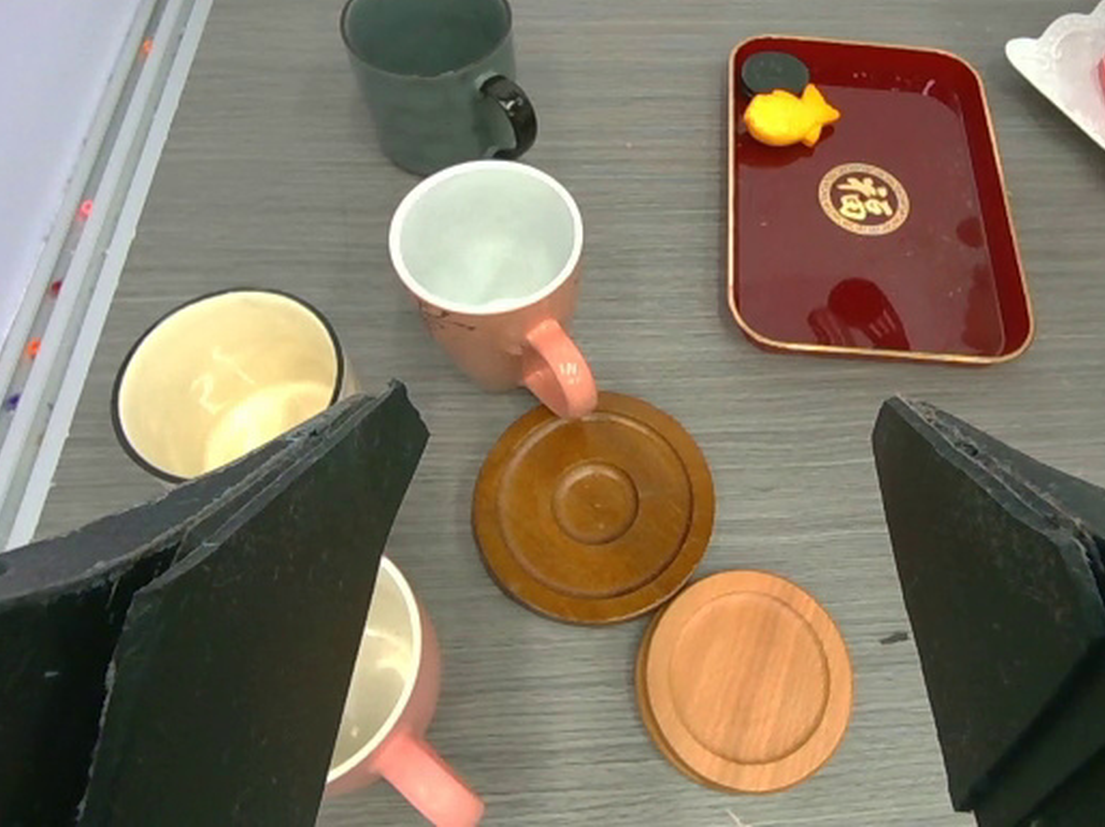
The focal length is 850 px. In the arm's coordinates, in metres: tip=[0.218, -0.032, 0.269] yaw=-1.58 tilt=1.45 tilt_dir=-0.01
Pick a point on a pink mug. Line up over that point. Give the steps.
Pink mug: pixel (484, 237)
Going straight down, the gripper lands at: (615, 677)
Offset right in the picture ≈ -0.068 m
Offset up in the picture ≈ 0.186 m
Picture right, in the arm's axes = (cos(yaw), sin(yaw)) = (cos(-1.58), sin(-1.58)) = (-0.009, -1.000)
Picture up, in the arm's axes = (-sin(yaw), cos(yaw)) = (1.000, -0.009)
Move = offset right * picture right + offset up * picture up = -0.068 * (-0.009, -1.000) + 0.186 * (1.000, -0.009) = (0.187, 0.066) m
New position = tip + move = (0.218, -0.032) + (0.187, 0.066) = (0.405, 0.034) m
Length of the move = sqrt(0.187^2 + 0.066^2) = 0.198 m
Lined up to begin with (within 0.02 m)? 0.198 >= 0.02, so no
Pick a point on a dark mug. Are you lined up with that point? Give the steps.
Dark mug: pixel (424, 31)
Going straight down, the gripper lands at: (615, 677)
Offset right in the picture ≈ -0.120 m
Offset up in the picture ≈ 0.340 m
Picture right, in the arm's axes = (cos(yaw), sin(yaw)) = (cos(-1.58), sin(-1.58)) = (-0.009, -1.000)
Picture up, in the arm's axes = (-sin(yaw), cos(yaw)) = (1.000, -0.009)
Move = offset right * picture right + offset up * picture up = -0.120 * (-0.009, -1.000) + 0.340 * (1.000, -0.009) = (0.341, 0.117) m
New position = tip + move = (0.218, -0.032) + (0.341, 0.117) = (0.559, 0.085) m
Length of the move = sqrt(0.341^2 + 0.117^2) = 0.361 m
Lined up (within 0.02 m)? 0.361 >= 0.02, so no
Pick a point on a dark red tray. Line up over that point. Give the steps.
Dark red tray: pixel (914, 280)
Going straight down, the gripper lands at: (615, 677)
Offset right in the picture ≈ 0.166 m
Offset up in the picture ≈ 0.214 m
Picture right, in the arm's axes = (cos(yaw), sin(yaw)) = (cos(-1.58), sin(-1.58)) = (-0.009, -1.000)
Picture up, in the arm's axes = (-sin(yaw), cos(yaw)) = (1.000, -0.009)
Move = offset right * picture right + offset up * picture up = 0.166 * (-0.009, -1.000) + 0.214 * (1.000, -0.009) = (0.213, -0.168) m
New position = tip + move = (0.218, -0.032) + (0.213, -0.168) = (0.431, -0.200) m
Length of the move = sqrt(0.213^2 + (-0.168)^2) = 0.271 m
Lined up to begin with (within 0.02 m)? 0.271 >= 0.02, so no
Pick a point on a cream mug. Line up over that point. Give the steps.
Cream mug: pixel (237, 366)
Going straight down, the gripper lands at: (615, 677)
Offset right in the picture ≈ -0.171 m
Offset up in the picture ≈ 0.118 m
Picture right, in the arm's axes = (cos(yaw), sin(yaw)) = (cos(-1.58), sin(-1.58)) = (-0.009, -1.000)
Picture up, in the arm's axes = (-sin(yaw), cos(yaw)) = (1.000, -0.009)
Move = offset right * picture right + offset up * picture up = -0.171 * (-0.009, -1.000) + 0.118 * (1.000, -0.009) = (0.120, 0.170) m
New position = tip + move = (0.218, -0.032) + (0.120, 0.170) = (0.338, 0.138) m
Length of the move = sqrt(0.120^2 + 0.170^2) = 0.208 m
Lined up to begin with (within 0.02 m)? 0.208 >= 0.02, so no
